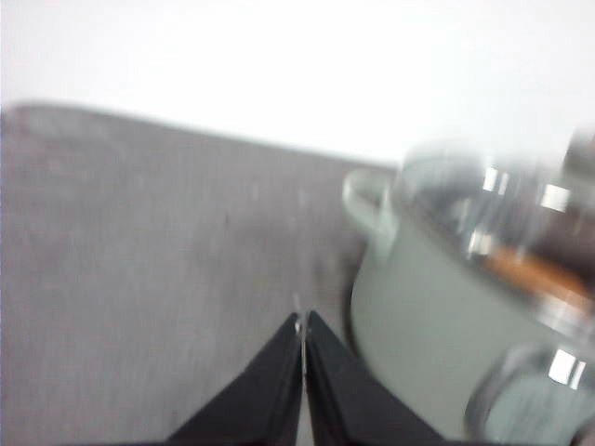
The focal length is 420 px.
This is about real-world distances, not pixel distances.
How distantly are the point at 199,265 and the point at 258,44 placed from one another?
16.52 inches

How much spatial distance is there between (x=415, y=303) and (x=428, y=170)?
13.3 cm

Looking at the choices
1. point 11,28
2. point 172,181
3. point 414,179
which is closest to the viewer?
point 414,179

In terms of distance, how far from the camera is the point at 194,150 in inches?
25.70

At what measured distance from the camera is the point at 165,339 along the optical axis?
319mm

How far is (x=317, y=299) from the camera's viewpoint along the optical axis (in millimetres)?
399

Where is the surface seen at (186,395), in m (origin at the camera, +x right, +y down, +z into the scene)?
(-0.082, 0.115, 0.282)

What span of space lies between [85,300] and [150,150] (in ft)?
1.098

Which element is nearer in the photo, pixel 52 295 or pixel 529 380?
pixel 529 380

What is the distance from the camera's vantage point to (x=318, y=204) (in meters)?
0.583

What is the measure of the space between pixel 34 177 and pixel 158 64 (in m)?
0.285

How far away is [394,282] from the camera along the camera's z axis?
0.935 ft

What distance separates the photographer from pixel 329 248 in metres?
0.486

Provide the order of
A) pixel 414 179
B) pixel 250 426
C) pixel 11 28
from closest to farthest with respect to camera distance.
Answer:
pixel 250 426 < pixel 414 179 < pixel 11 28

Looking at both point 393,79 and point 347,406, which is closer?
point 347,406

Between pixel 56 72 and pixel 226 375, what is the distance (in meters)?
0.609

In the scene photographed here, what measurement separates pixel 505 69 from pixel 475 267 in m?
0.613

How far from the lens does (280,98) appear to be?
2.356 feet

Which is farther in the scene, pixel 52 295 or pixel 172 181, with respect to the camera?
pixel 172 181

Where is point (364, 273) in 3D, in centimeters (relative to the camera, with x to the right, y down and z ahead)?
(4.4, 4.1, 33.7)

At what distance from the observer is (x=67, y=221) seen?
1.391ft

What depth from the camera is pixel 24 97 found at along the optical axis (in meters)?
0.683

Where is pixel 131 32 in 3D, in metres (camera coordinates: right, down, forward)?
(-0.273, -0.291, 0.651)
